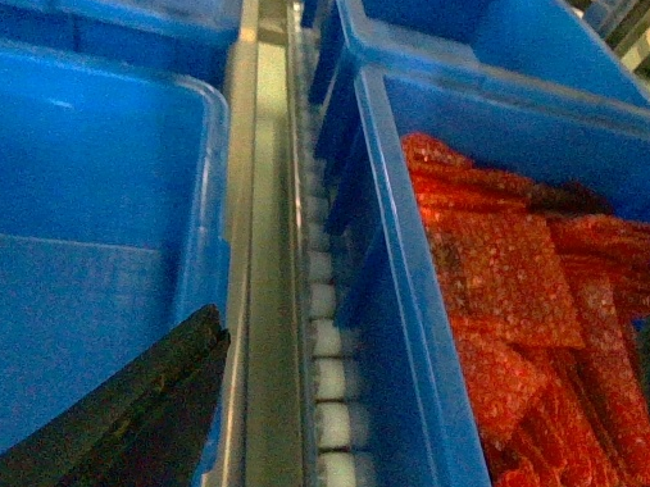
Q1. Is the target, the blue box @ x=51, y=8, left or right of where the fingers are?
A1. Left.

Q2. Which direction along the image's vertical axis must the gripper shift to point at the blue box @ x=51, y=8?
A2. Up.

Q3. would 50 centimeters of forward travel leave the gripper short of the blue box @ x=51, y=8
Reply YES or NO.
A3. NO.

